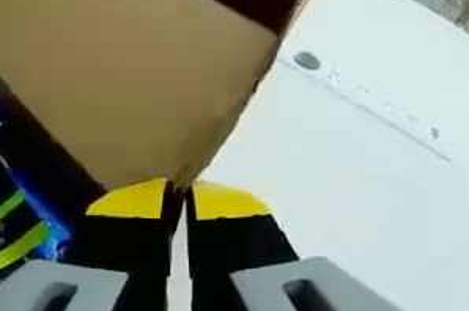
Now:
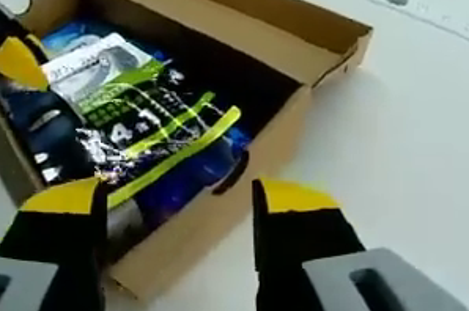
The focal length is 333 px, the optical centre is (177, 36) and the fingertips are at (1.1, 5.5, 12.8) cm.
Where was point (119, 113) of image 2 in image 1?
out of view
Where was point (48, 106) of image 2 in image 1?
out of view
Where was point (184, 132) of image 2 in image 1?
out of view
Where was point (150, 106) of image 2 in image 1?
out of view
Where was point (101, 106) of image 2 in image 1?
out of view
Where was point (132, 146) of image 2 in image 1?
out of view
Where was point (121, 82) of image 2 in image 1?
out of view
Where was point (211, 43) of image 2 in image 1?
[34, 123]
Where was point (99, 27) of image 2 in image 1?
out of view
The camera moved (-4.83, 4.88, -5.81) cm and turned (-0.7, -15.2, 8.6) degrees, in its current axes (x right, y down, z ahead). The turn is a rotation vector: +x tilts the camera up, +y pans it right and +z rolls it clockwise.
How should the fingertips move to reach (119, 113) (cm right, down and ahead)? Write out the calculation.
In image 1: out of view, so can't triangulate
Depth by eye: about 21.3 cm
Right of the camera: about -3.8 cm
Down from the camera: about 5.1 cm
Offset = (right, down, depth) - fingertips = (-3.8, 5.1, 21.3) - (1.1, 5.5, 12.8) = (-4.9, -0.4, 8.5) cm
Between the fingers? no
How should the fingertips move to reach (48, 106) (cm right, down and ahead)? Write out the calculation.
In image 1: out of view, so can't triangulate
Depth by eye: about 22.6 cm
Right of the camera: about -9.5 cm
Down from the camera: about 5.1 cm
Offset = (right, down, depth) - fingertips = (-9.5, 5.1, 22.6) - (1.1, 5.5, 12.8) = (-10.6, -0.4, 9.8) cm
Between the fingers? no
